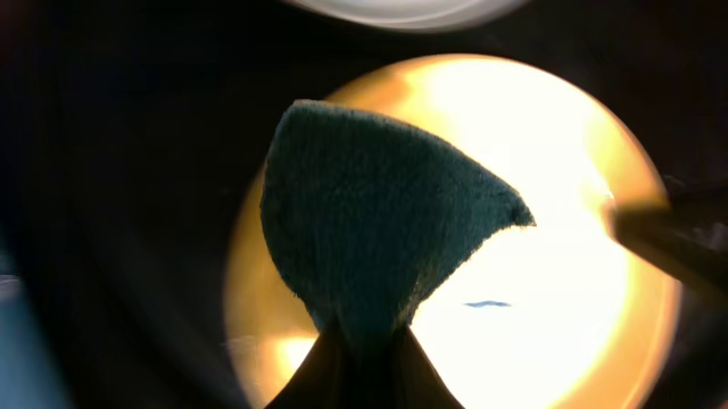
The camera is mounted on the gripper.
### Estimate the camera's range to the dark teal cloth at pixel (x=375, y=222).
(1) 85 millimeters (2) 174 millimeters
1

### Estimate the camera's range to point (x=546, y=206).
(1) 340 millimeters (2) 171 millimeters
2

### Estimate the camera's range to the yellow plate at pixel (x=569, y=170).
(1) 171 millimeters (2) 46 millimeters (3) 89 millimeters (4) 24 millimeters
1

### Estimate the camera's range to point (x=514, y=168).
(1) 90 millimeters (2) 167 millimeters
2

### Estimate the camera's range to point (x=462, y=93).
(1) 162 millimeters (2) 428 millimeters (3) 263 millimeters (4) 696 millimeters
1

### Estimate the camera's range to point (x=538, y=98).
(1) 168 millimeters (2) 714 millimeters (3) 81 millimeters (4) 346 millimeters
1

